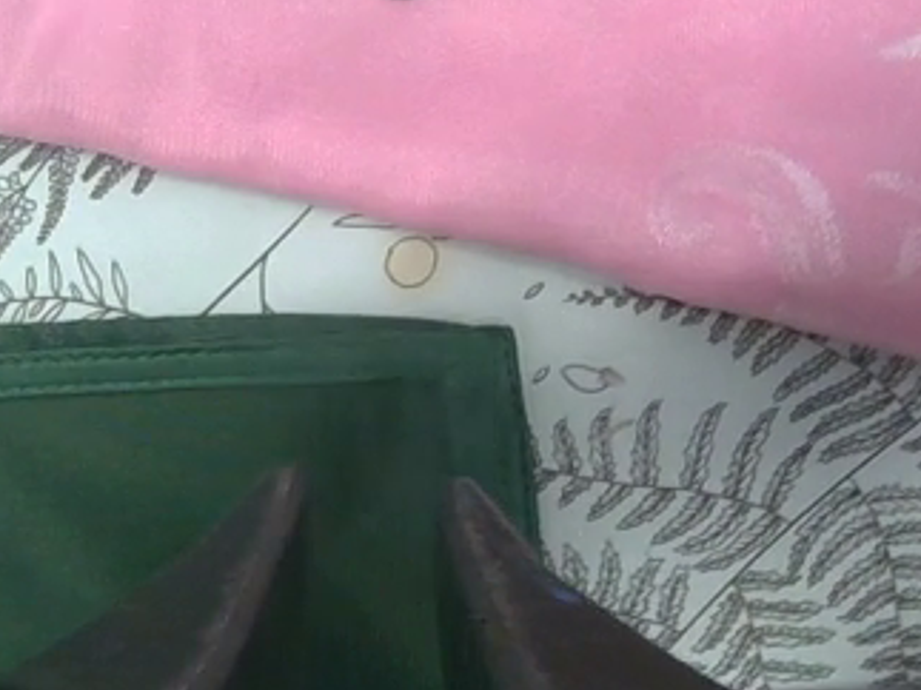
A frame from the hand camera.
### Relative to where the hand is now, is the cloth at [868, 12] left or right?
Right for the cloth at [868, 12].

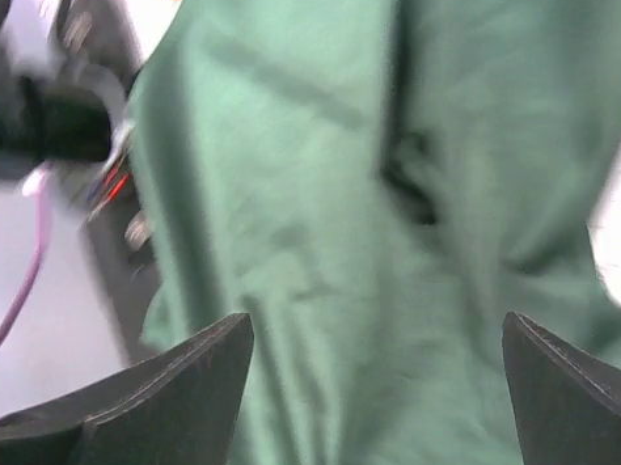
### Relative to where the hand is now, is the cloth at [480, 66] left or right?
Right for the cloth at [480, 66].

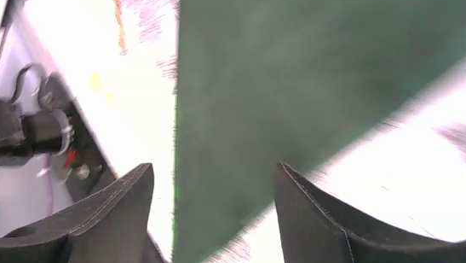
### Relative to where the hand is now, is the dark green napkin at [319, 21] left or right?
Right for the dark green napkin at [319, 21].

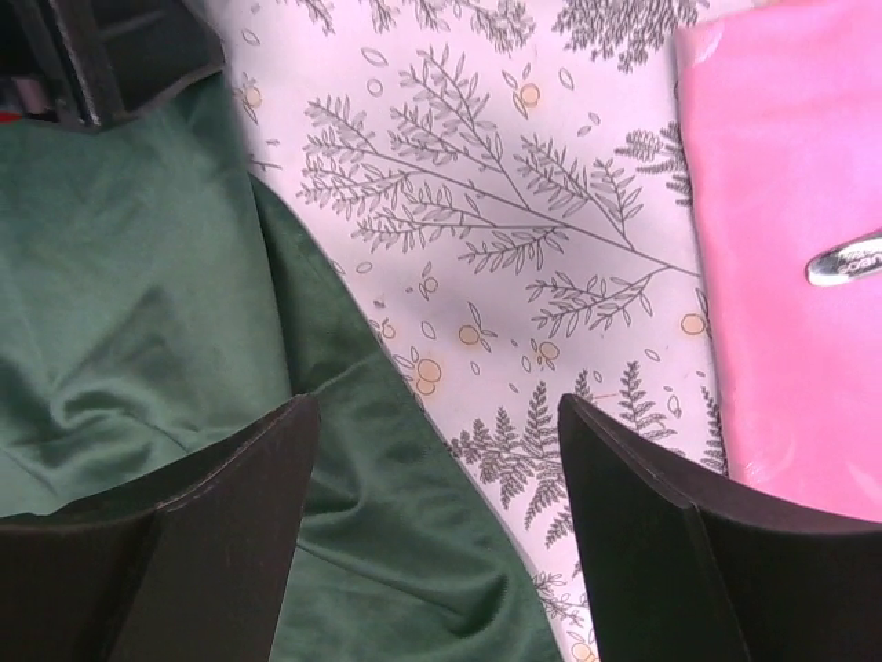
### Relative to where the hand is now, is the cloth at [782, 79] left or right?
Right for the cloth at [782, 79].

